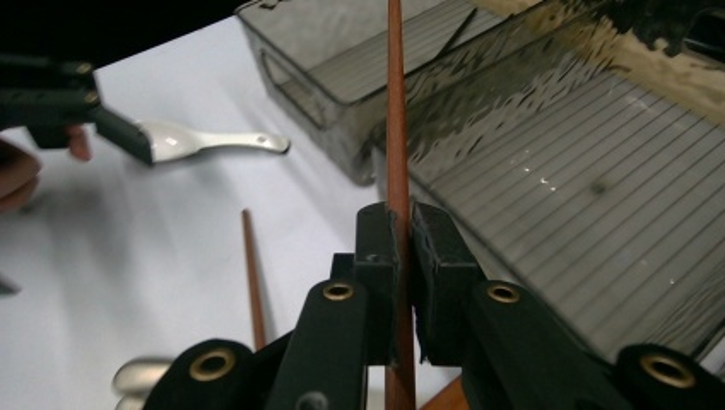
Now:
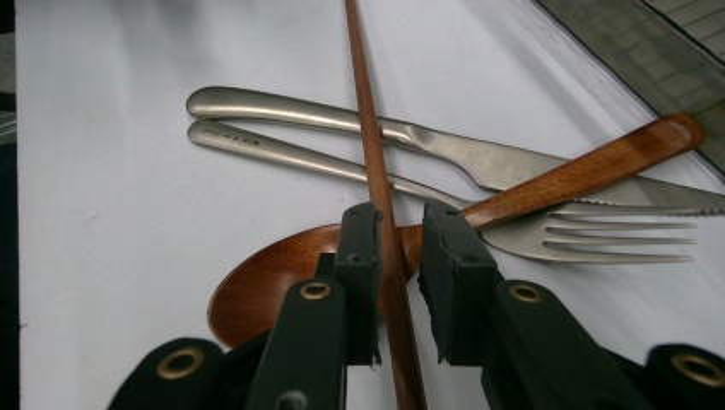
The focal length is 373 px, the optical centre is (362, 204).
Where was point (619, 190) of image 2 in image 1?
out of view
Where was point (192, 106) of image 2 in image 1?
[119, 382]
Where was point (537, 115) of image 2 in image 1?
hidden
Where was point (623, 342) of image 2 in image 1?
out of view
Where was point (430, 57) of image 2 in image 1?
hidden
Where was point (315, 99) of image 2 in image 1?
hidden
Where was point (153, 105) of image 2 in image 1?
[85, 377]
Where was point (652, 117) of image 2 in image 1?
hidden
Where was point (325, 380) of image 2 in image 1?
on the gripper
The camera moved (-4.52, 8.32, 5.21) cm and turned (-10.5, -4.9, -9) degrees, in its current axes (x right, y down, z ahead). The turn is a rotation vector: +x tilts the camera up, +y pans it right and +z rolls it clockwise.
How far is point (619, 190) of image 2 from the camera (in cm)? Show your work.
In image 1: out of view, so can't triangulate
Depth by eye: about 13.6 cm
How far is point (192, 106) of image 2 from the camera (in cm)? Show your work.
In image 1: (119, 382)
Lens distortion: small
Without the rotation = (119, 382) rotated by (10.5, 4.9, 9) degrees = (157, 265)
Disparity in y = 265 - 106 = 159 px
Pixels from centre = 265 - 204 = 61 px
Depth = (focal length * move down - pixels from centre * move ahead) / disparity = (373 * 8.32 - 61 * 5.21) / 159 = (3103.36 - 317.81) / 159 = 2785.55 / 159 = 17.5 cm
